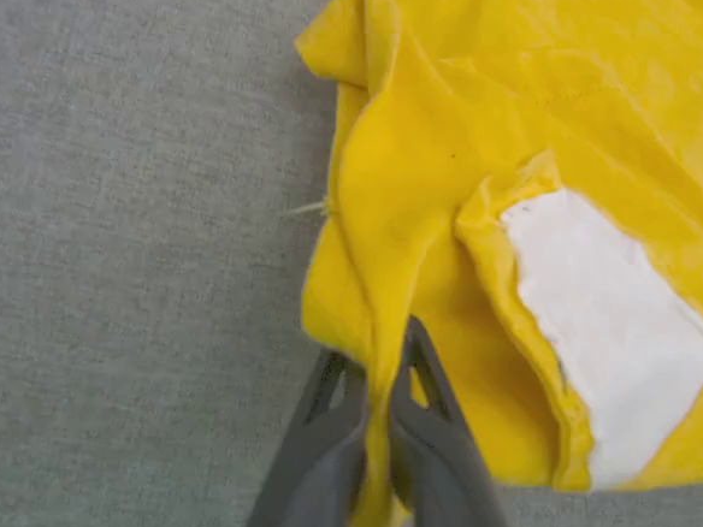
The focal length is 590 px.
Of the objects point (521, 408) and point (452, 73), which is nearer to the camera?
point (521, 408)

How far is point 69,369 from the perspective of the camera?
141 millimetres

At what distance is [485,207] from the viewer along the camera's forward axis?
0.461 ft

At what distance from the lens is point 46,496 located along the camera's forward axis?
132 mm

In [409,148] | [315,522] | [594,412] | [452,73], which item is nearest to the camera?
[315,522]

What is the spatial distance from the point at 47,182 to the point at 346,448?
4.64 inches

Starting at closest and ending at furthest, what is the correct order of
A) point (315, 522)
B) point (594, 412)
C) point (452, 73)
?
point (315, 522) → point (594, 412) → point (452, 73)

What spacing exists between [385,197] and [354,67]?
5.5cm

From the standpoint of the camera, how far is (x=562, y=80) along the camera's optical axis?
0.647 feet

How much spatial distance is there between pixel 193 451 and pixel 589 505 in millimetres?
122

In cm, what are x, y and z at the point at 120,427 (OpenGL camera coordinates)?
(-5.6, -4.0, -14.1)

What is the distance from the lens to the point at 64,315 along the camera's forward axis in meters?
0.144

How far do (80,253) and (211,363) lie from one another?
43 millimetres

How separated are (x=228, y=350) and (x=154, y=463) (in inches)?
1.30

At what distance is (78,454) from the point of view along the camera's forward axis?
0.448 ft

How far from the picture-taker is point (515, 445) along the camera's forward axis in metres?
0.130

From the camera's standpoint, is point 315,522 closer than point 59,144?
Yes

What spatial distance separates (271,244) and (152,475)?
0.222 ft

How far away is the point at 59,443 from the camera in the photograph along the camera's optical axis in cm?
13.6

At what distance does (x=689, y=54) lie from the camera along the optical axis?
25.6 cm

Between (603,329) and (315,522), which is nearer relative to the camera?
(315,522)

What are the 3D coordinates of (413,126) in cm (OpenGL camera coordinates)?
(1.6, 3.6, -15.5)

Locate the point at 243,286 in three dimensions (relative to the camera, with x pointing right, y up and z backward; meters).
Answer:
(-0.029, -0.006, -0.159)
